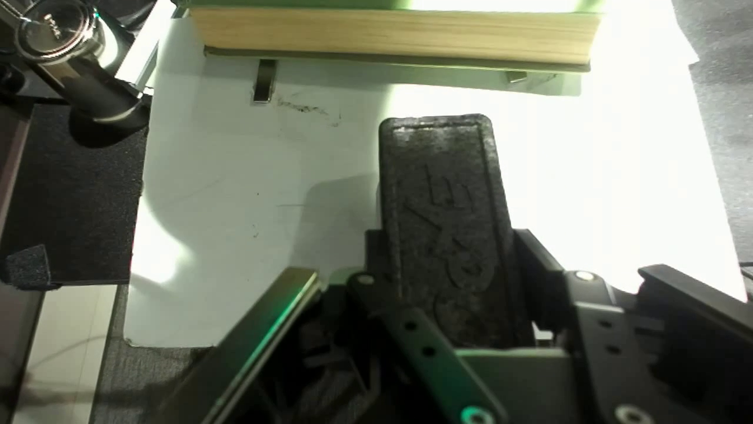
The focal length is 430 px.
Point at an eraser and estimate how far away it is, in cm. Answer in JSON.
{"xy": [437, 183], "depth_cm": 16.2}
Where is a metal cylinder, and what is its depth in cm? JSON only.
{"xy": [56, 35], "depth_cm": 25.8}
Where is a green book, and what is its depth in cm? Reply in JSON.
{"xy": [382, 39], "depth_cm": 22.3}
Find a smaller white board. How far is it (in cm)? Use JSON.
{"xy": [223, 236], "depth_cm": 23.1}
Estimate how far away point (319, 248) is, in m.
0.22
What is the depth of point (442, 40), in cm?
21.9
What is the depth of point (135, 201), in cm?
29.8
